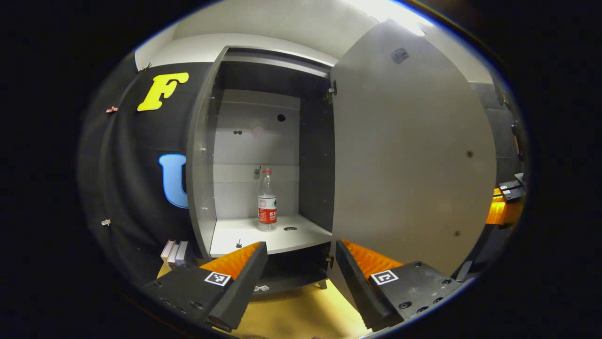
Input: Which is further into the scene, the pale shelf at (301, 235) or the tall grey cabinet door at (409, 155)?
Output: the pale shelf
Input: Tell me the distance between the camera and the open grey cabinet at (207, 155).
Output: 40 centimetres
Input: How far off is point (277, 213) from whoever took this picture?
Output: 64 centimetres
Input: what is distance of point (356, 141) to the camera
Output: 35 centimetres
